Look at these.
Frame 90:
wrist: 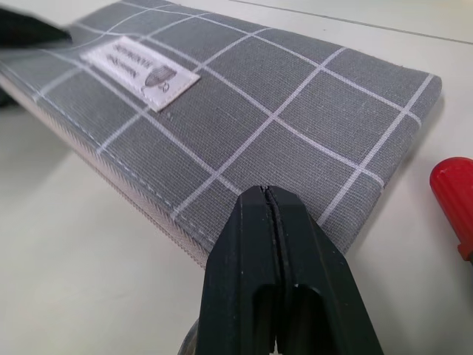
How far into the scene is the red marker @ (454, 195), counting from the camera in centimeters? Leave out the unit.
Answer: 10.8
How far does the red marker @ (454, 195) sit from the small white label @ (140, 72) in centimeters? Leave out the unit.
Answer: 14.1
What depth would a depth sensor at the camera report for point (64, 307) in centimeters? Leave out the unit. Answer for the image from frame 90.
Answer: 11.3
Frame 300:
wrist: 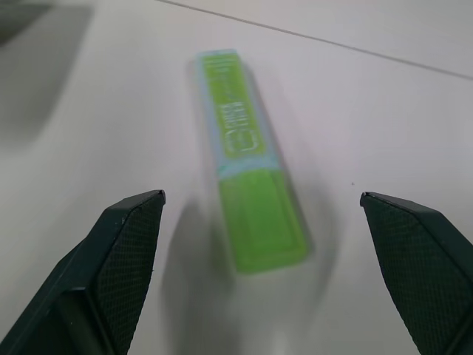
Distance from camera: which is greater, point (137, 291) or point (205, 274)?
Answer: point (205, 274)
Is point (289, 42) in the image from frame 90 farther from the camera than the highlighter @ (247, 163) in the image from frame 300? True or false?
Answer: true
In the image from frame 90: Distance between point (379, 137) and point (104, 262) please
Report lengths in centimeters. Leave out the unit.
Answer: 12.2
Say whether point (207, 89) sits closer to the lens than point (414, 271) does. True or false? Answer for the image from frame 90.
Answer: false
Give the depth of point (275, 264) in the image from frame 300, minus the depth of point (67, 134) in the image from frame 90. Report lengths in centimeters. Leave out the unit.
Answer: -2.0
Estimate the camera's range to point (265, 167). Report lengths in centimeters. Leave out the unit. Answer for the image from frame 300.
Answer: 11.4
